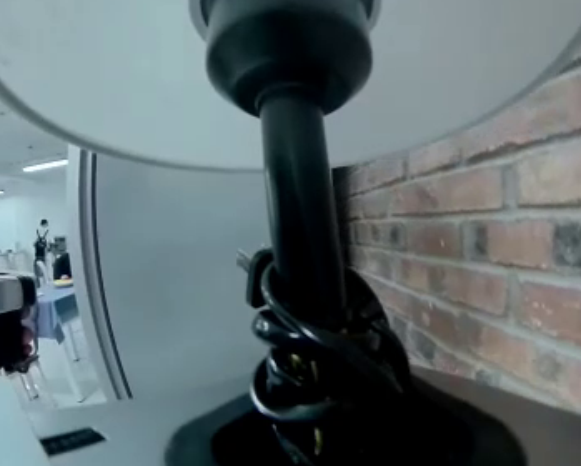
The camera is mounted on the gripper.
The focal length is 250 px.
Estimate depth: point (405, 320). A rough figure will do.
Approximately 39 cm.

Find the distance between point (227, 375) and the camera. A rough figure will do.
I'd estimate 50 cm.

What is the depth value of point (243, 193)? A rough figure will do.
That's 50 cm.

